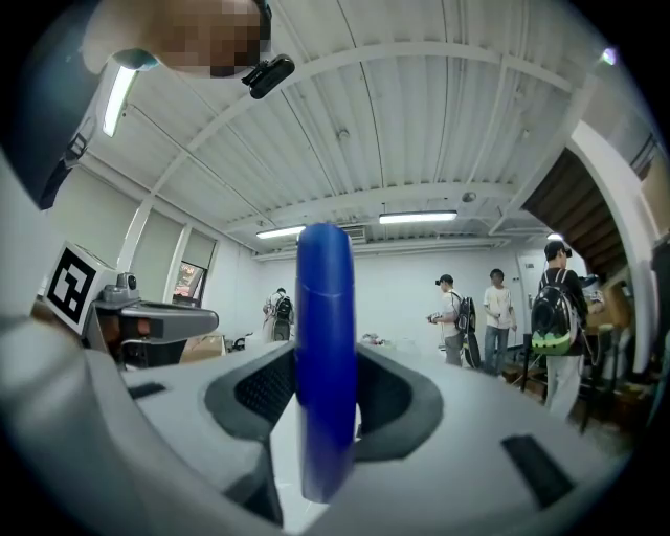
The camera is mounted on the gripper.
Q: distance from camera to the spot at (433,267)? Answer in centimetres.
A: Roughly 283.2 cm.
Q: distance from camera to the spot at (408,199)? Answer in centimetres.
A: Roughly 190.8 cm.
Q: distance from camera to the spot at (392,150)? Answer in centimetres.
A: Roughly 142.1 cm.
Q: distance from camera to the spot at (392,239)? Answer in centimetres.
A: Roughly 334.2 cm.
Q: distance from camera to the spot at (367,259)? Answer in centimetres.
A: Roughly 334.3 cm.
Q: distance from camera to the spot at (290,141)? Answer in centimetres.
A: Roughly 141.2 cm.
